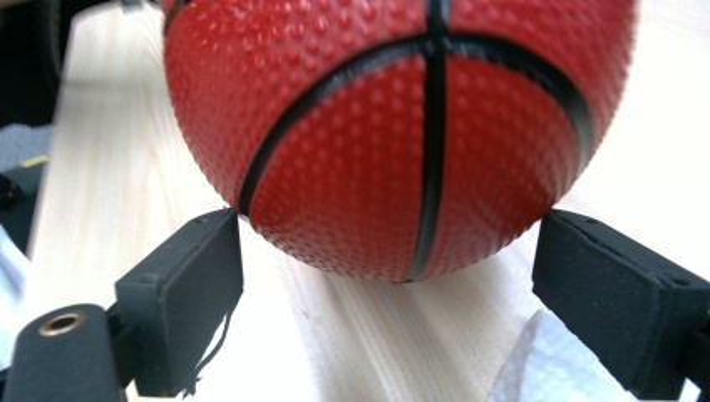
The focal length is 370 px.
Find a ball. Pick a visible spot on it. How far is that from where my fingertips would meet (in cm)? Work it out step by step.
Where the fingertips would meet: pixel (383, 222), depth ≈ 11.2 cm
Ball: pixel (396, 121), depth ≈ 5.6 cm
Ahead = object depth - fingertip depth = 5.6 - 11.2 = -5.6 cm
Right of the fingertips ≈ -0.2 cm
Down from the fingertips ≈ -1.9 cm
Total distance = √(ahead² + right² + down²) = √((-5.6)² + (-0.2)² + (-1.9)²) = 5.9 cm
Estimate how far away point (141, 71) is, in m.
0.304
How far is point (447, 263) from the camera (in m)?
0.087
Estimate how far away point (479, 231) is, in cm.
7.3
